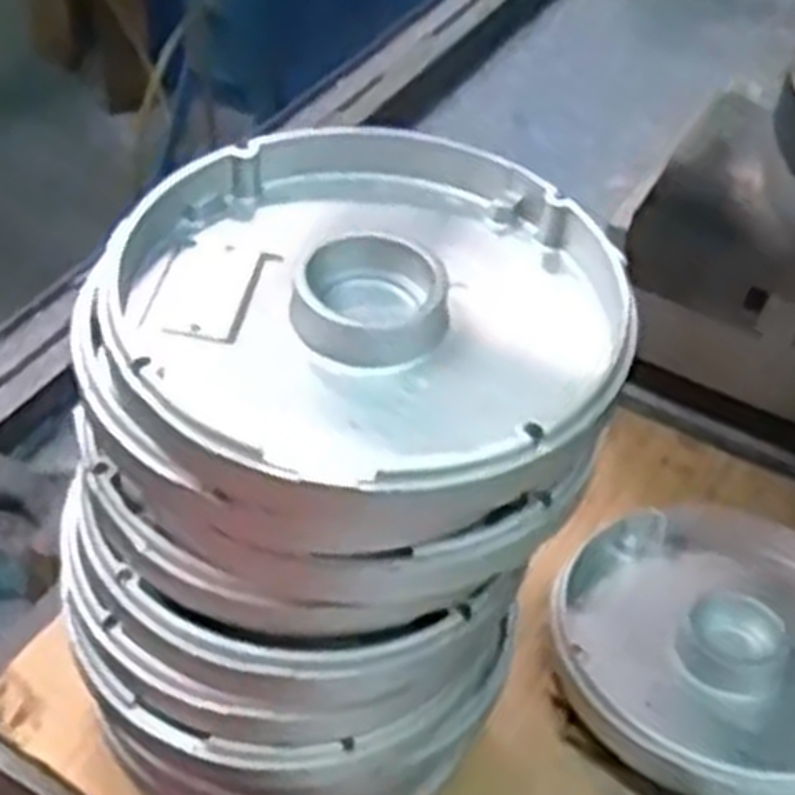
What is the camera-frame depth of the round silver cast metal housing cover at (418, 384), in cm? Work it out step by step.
Edges: (100, 340), (637, 340)
True size across the line of sight: about 14.9 cm
Size in the image = 637 - 100 = 537 px
Focal length: about 1270 px
Distance from the camera = focal length * true size / size in the image = 1270 * 14.9 / 537 = 35.2 cm
